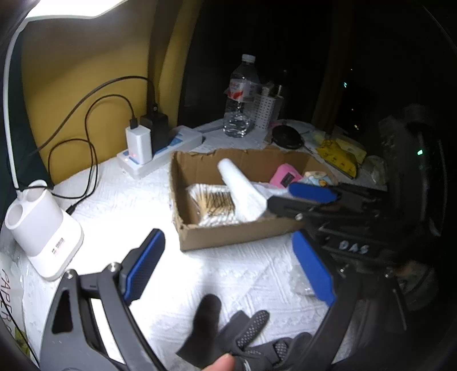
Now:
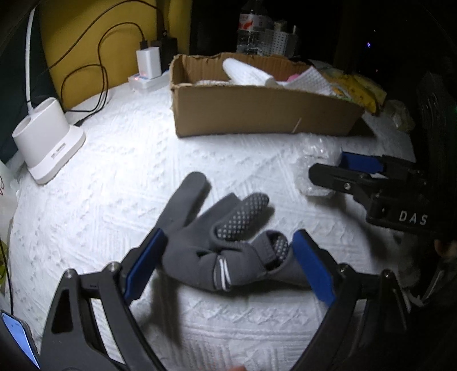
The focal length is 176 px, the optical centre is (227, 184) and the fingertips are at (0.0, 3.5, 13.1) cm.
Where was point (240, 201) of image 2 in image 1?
[250, 319]
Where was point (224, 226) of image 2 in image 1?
[241, 339]
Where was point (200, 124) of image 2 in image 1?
[202, 243]
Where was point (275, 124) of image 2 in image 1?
[266, 233]
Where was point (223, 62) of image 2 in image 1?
[218, 163]
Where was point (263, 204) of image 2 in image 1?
[265, 319]
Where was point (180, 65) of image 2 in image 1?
[175, 162]
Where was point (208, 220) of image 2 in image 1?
[226, 332]
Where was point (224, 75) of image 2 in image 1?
[219, 176]
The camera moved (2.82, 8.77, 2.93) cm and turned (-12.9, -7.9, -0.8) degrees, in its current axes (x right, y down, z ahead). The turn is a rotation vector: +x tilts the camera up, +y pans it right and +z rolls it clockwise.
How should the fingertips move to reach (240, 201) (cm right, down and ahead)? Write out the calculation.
Same point in image 1: (250, 319)
Lens distortion: too large to triangulate
Depth ~ 13.0 cm
Right of the camera = (x - centre x) * depth / focal length = (240 - 227) * 13.0 / 176 = 1.0 cm
Down from the camera = (y - centre y) * depth / focal length = (201 - 184) * 13.0 / 176 = 1.3 cm
Offset = (right, down, depth) - fingertips = (1.0, 1.3, 13.0) - (0.0, 3.5, 13.1) = (1.0, -2.2, -0.1) cm
Would the fingertips close on that exact spot? no
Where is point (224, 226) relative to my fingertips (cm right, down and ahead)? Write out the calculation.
Same point in image 1: (241, 339)
Lens distortion: too large to triangulate
Depth ~ 11.5 cm
Right of the camera = (x - centre x) * depth / focal length = (224 - 227) * 11.5 / 176 = -0.2 cm
Down from the camera = (y - centre y) * depth / focal length = (226 - 184) * 11.5 / 176 = 2.7 cm
Offset = (right, down, depth) - fingertips = (-0.2, 2.7, 11.5) - (0.0, 3.5, 13.1) = (-0.2, -0.8, -1.6) cm
Would the fingertips close on that exact spot? maybe
